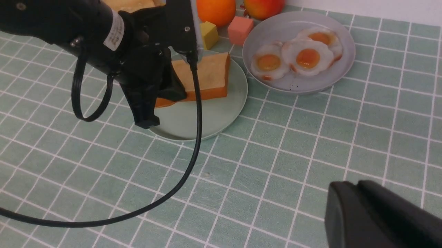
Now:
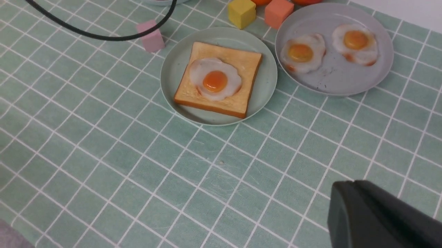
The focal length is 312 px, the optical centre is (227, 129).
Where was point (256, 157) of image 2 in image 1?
[240, 162]
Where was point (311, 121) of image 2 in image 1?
[287, 119]
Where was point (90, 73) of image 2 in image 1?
[69, 116]
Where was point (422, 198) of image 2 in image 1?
[409, 170]
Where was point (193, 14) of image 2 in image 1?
hidden
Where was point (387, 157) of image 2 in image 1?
[365, 138]
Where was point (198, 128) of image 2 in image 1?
[180, 147]
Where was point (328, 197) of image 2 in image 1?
[317, 187]
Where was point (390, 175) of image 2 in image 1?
[373, 154]
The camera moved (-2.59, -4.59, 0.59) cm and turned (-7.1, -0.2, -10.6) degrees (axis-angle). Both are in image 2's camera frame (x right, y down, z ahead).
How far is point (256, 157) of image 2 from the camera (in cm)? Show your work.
Same point in image 1: (240, 162)
Lens distortion: small
Without the rotation = (240, 162) rotated by (7.1, 0.2, 10.6) degrees = (238, 125)
Disparity in y = 125 - 157 = -32 px
Pixels from centre = 125 - 129 = -4 px
Depth = (focal length × move down - pixels from centre × move ahead) / disparity = (312 × (-4.59) - (-4) × 0.59) / (-32) = (-1432.08 - (-2.36)) / (-32) = -1429.72 / (-32) = 44.7 cm
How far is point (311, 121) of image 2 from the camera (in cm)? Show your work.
Same point in image 1: (287, 119)
Lens distortion: small
Without the rotation = (287, 119) rotated by (7.1, 0.2, 10.6) degrees = (293, 92)
Disparity in y = 92 - 121 = -29 px
Pixels from centre = 92 - 129 = -37 px
Depth = (focal length × move down - pixels from centre × move ahead) / disparity = (312 × (-4.59) - (-37) × 0.59) / (-29) = (-1432.08 - (-21.83)) / (-29) = -1410.25 / (-29) = 48.6 cm
